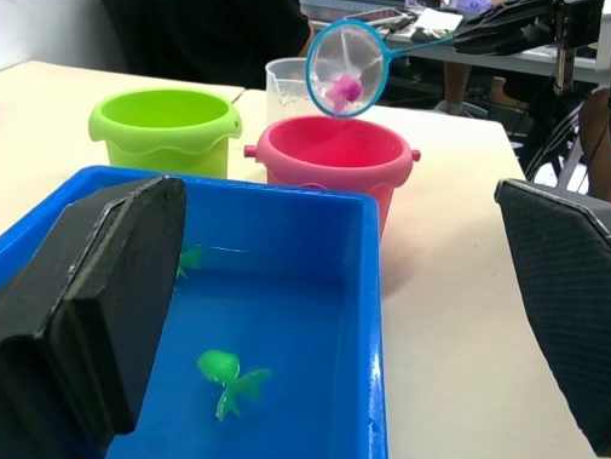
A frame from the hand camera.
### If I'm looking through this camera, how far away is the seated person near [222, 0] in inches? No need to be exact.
I'd estimate 36 inches.

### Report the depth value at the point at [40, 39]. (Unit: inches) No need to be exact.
31 inches, roughly.

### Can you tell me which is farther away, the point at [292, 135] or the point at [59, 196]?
The point at [292, 135] is the more distant one.

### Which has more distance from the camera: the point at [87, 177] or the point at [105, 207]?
The point at [87, 177] is the farther one.

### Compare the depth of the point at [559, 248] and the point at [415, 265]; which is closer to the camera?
The point at [559, 248].

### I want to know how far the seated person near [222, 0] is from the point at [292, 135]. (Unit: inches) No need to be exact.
Around 27 inches, point to point.

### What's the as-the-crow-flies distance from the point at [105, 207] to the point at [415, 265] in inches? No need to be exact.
The distance is about 12 inches.

